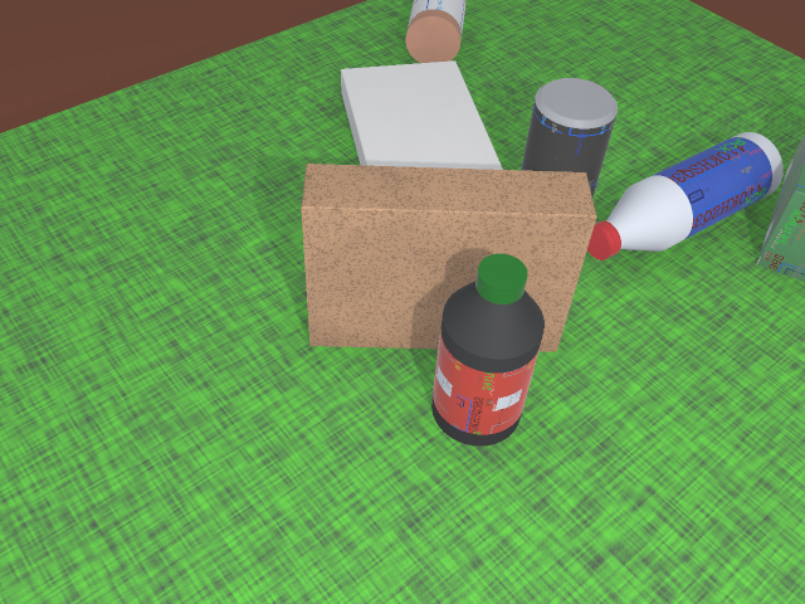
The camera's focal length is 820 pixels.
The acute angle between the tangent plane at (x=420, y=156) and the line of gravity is 90 degrees.
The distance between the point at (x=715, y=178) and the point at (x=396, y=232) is 0.314m.
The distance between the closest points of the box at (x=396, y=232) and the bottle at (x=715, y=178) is 0.058m.
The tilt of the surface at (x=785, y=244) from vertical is 0 degrees.
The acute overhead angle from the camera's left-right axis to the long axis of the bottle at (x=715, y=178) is 34 degrees.
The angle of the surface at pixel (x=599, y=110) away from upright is 89 degrees.
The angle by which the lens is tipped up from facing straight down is 42 degrees.
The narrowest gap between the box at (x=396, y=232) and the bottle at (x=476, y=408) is 0.020m.
